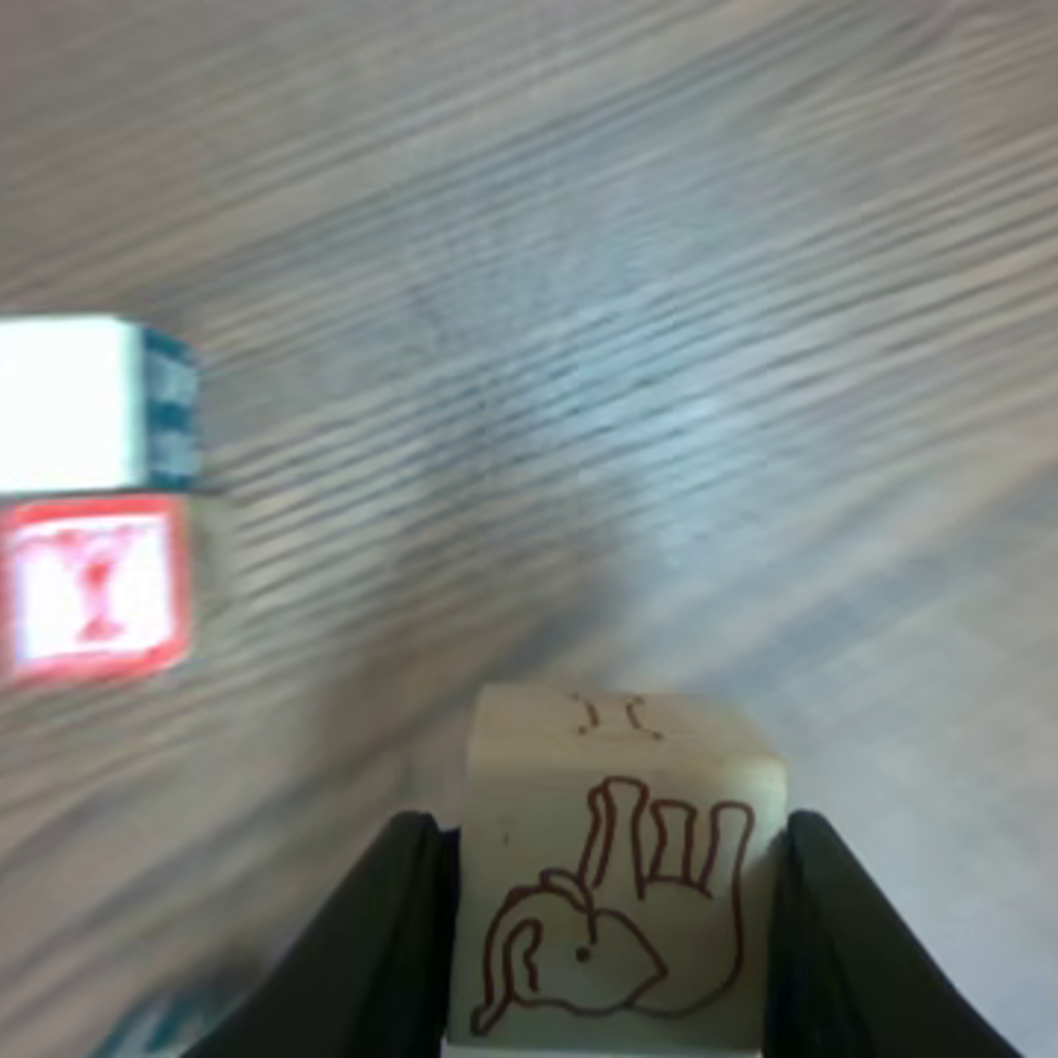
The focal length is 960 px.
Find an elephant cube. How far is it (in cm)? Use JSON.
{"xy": [627, 783], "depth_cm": 8.3}
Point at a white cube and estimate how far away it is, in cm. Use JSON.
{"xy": [66, 392], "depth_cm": 17.9}
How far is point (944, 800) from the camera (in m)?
0.214
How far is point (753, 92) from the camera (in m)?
0.216
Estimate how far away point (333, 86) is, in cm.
21.3
